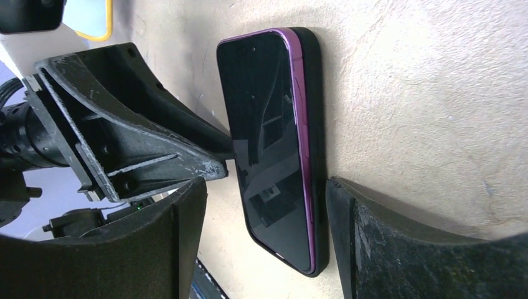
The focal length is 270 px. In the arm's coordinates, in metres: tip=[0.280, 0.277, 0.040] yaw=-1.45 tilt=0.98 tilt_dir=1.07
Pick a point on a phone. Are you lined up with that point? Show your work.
Phone: at (270, 70)
Going straight down, the gripper lands at: (283, 175)
Error right in the picture ≈ -0.006 m
Error up in the picture ≈ 0.058 m
Picture right, in the arm's axes = (cos(yaw), sin(yaw)) = (cos(-1.45), sin(-1.45)) = (0.121, -0.993)
Picture up, in the arm's axes = (-sin(yaw), cos(yaw)) = (0.993, 0.121)
Move = error right × picture right + error up × picture up = -0.006 × (0.121, -0.993) + 0.058 × (0.993, 0.121) = (0.057, 0.013) m
New position = tip + move = (0.280, 0.277) + (0.057, 0.013) = (0.337, 0.290) m
Distance to move = √(0.057² + 0.013²) = 0.058 m
Lined up (within 0.02 m)? 0.058 ≥ 0.02, so no
